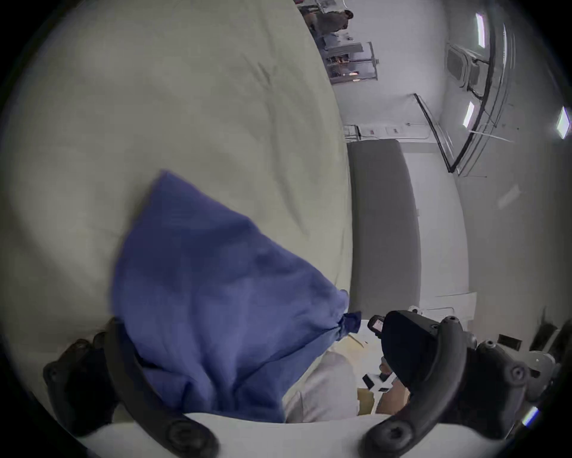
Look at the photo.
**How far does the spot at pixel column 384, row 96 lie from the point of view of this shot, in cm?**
about 486.1 cm

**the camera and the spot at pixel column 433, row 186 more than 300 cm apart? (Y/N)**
Y

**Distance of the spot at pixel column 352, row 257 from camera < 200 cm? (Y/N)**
Y

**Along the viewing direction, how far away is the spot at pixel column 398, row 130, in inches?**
about 232.7 in

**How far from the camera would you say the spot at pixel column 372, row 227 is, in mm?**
about 1084 mm

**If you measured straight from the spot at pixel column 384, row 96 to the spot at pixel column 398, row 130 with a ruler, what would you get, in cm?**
about 181.9 cm

